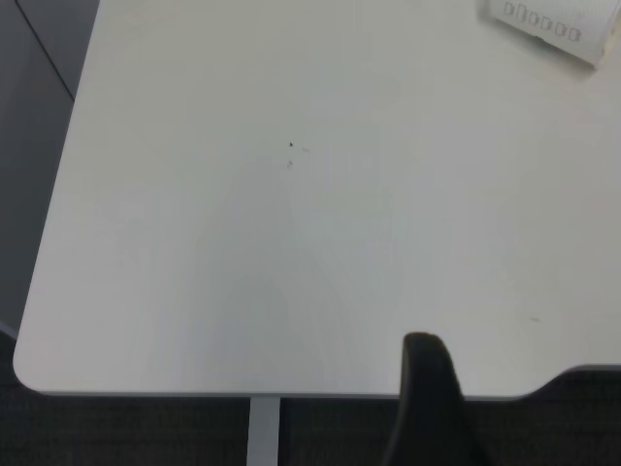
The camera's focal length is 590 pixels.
* **the spot at pixel (479, 47) behind the spot at pixel (236, 268) (depth):** 4 inches
* **the spot at pixel (296, 256) depth value:** 21 inches
* **closer one (the spot at pixel (536, 351), the spot at pixel (563, 18)):** the spot at pixel (536, 351)
* **lens-to-spot at pixel (508, 97) distance:** 24 inches
* **the spot at pixel (416, 310) depth estimate:** 20 inches
